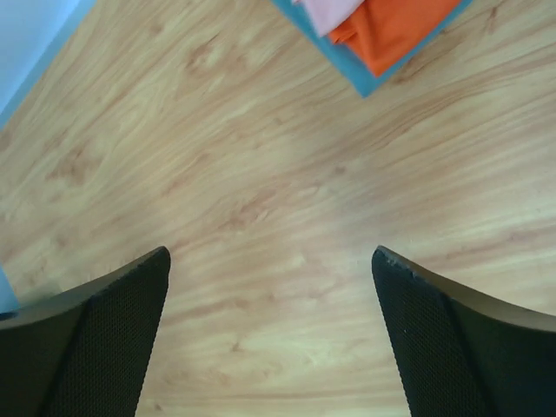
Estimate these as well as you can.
how far is the pink cloth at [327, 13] off the gripper centerline, left or right? (Unit: inches) Positive means right. Answer: 1.6
how far forward along the gripper's axis is the pink cloth relative to the finger tips
(Unit: inches) Answer: 7.8
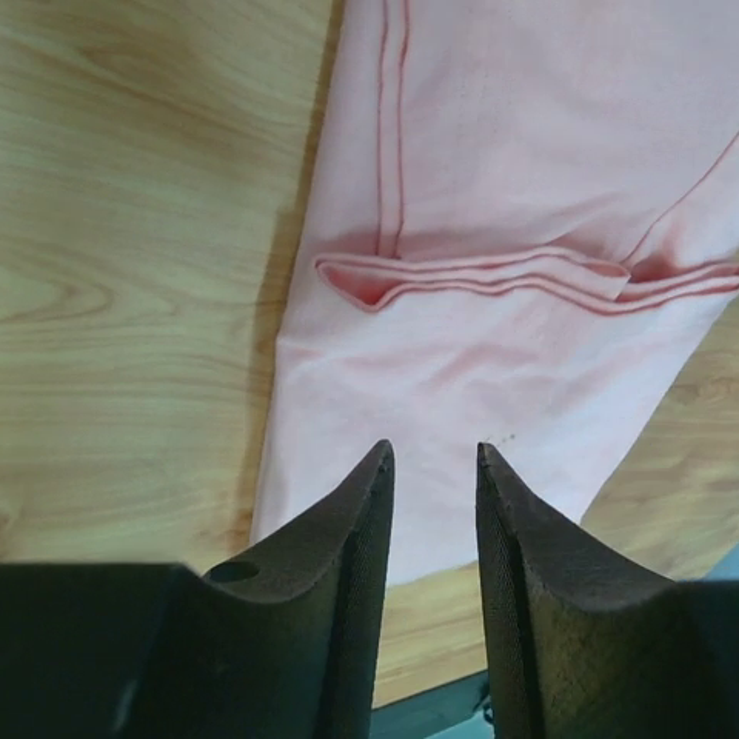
how far is the pink cloth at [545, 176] off the gripper centerline, left or right? (Unit: inches) Use signs: + is right. Answer: 1.4
how far forward along the gripper's axis is the pink cloth relative to the finger tips
(Unit: inches) Answer: 3.9
